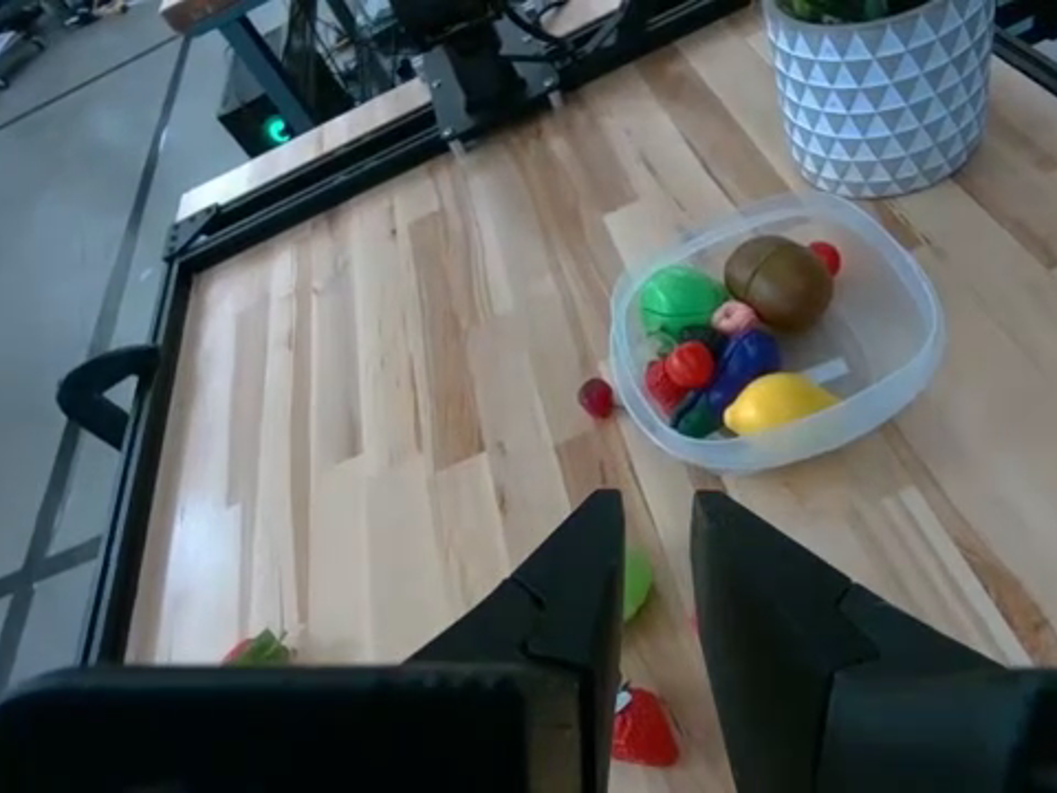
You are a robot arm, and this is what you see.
To grasp the green ball at (679,298), the gripper must open about 0.048 meters.
The distance from the camera to the green ball at (679,298) is 0.417 meters.
The camera is separated from the red strawberry at (646,741) by 0.310 meters.
Between the green ball at (679,298) and the red strawberry at (646,741), the distance is 0.236 meters.
